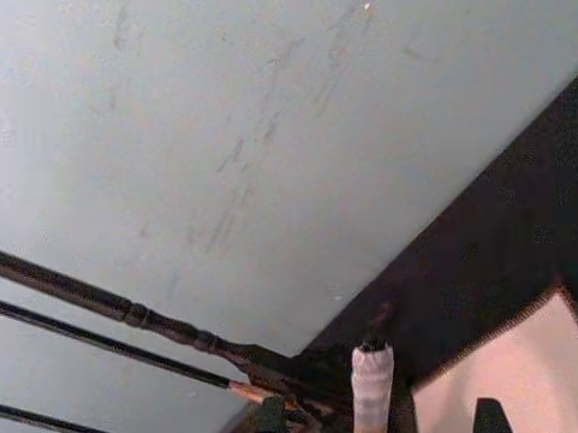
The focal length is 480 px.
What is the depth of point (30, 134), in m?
0.375
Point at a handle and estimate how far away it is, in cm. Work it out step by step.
Position in the image: (370, 408)
Endpoints: (353, 425), (387, 425)
Size in pixels = 387 - 353 = 34 px
Physical size ≈ 1.3 cm
Depth = focal length * physical size / size in pixels = 480 * 1.3 / 34 = 18.4 cm
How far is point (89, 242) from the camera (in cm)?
45.9
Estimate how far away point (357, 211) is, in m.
0.439
